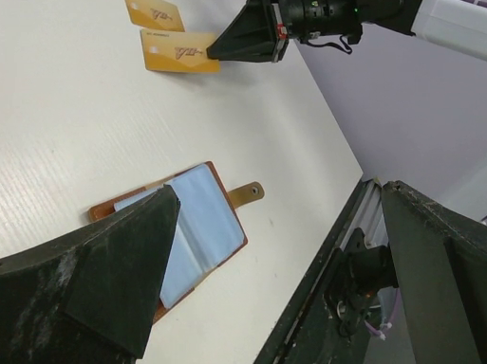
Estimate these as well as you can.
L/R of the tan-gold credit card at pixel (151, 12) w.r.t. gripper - Left.
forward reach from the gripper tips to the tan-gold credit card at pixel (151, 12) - 0.330 metres.
